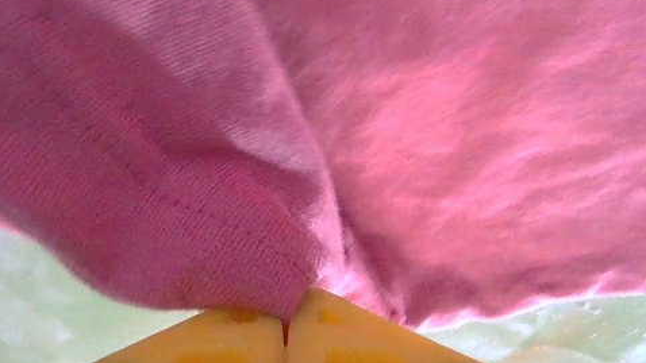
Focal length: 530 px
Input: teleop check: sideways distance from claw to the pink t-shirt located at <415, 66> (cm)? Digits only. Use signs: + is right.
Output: +3
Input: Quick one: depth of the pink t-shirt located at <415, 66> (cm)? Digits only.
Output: 13
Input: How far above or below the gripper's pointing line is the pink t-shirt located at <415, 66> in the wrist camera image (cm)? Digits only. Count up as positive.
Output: +2
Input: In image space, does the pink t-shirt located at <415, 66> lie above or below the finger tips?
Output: above
